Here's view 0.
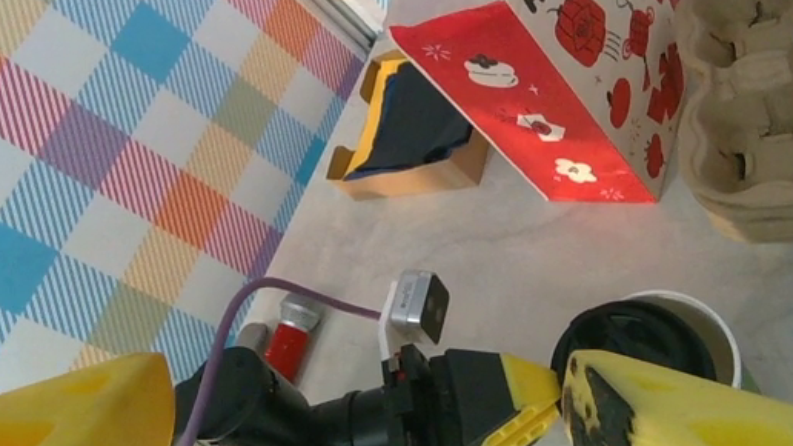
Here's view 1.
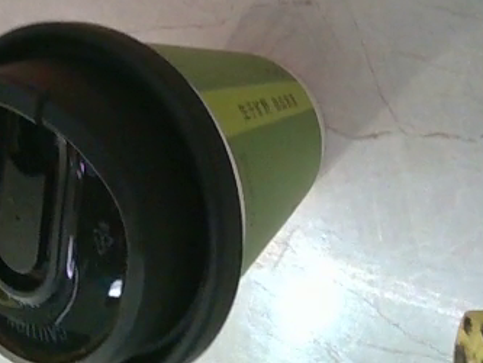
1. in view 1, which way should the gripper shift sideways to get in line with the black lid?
left
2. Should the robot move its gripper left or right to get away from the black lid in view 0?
left
